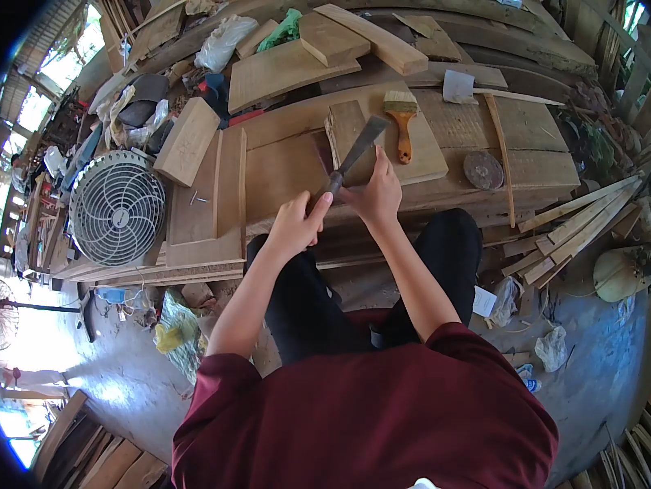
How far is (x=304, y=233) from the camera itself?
0.369 meters

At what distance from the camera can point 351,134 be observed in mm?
427

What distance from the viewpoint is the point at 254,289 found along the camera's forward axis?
368mm

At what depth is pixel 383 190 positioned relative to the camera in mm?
392

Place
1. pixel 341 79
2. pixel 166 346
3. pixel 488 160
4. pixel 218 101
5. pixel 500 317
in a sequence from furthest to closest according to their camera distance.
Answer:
pixel 166 346
pixel 500 317
pixel 218 101
pixel 341 79
pixel 488 160

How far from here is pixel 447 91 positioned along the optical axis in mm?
500

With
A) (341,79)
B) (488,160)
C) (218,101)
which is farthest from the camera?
(218,101)

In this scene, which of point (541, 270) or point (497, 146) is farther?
point (541, 270)

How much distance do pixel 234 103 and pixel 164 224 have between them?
345 millimetres

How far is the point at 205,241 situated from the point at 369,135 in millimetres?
351

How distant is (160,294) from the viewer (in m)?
1.246

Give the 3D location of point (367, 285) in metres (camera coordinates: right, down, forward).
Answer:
(0.186, 0.183, 1.094)

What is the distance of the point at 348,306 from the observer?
3.515 ft

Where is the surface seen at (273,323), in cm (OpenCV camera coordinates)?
(-12.4, 18.4, 55.7)

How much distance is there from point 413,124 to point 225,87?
1.670ft

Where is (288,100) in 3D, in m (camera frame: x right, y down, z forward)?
(-0.102, -0.374, 0.571)

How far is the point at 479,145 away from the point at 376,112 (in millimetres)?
249

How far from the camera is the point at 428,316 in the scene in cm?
37.2

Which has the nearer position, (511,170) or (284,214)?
(284,214)

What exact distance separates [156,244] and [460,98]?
0.879 metres

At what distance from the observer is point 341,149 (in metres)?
0.425

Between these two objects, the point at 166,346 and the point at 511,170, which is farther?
the point at 166,346

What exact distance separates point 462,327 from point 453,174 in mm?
312
